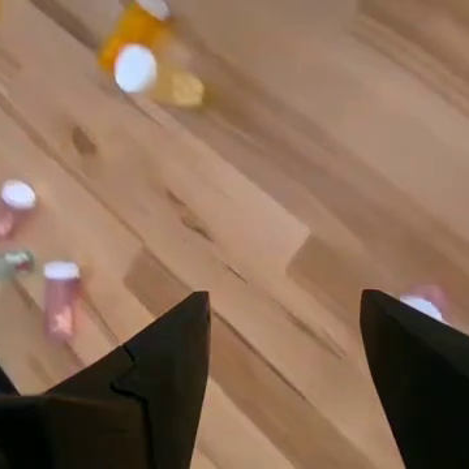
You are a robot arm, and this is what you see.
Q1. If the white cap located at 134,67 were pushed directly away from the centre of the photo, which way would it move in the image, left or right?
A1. Left

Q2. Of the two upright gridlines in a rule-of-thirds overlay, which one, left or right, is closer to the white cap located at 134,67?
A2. Left

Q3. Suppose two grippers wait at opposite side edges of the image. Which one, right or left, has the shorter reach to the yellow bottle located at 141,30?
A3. Left

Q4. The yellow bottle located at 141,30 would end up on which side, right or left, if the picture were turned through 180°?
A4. Right

